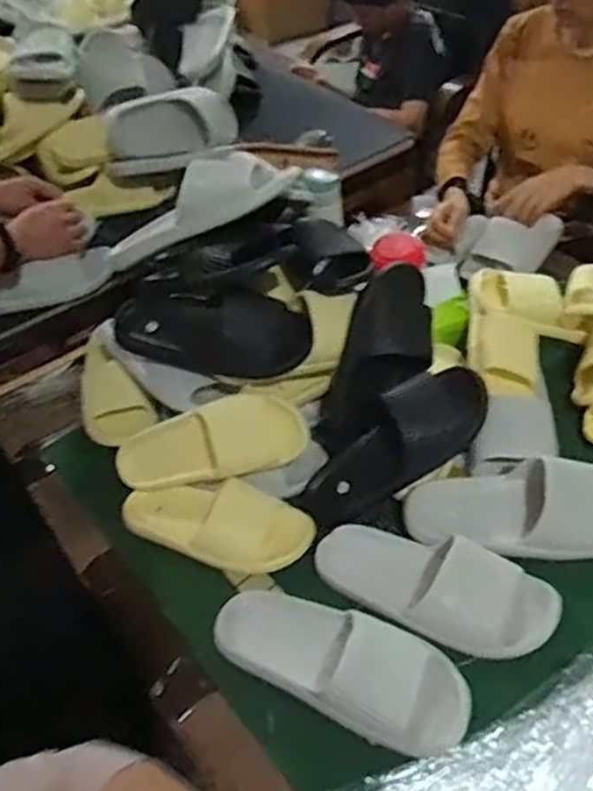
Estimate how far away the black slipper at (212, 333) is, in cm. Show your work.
Edge pixels: (113, 320), (313, 341)
Physical size across the view: about 27.8 cm
Size in the image = sqrt((313 - 113)^2 + (341 - 320)^2) = 201 px
Focal length: about 680 px
Depth = focal length * physical size / size in the image = 680 * 27.8 / 201 = 94.0 cm
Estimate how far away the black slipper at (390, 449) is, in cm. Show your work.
Edge pixels: (294, 504), (483, 382)
Physical size across the view: about 28.8 cm
Size in the image = sqrt((483 - 294)^2 + (504 - 382)^2) = 225 px
Depth = focal length * physical size / size in the image = 680 * 28.8 / 225 = 87.0 cm
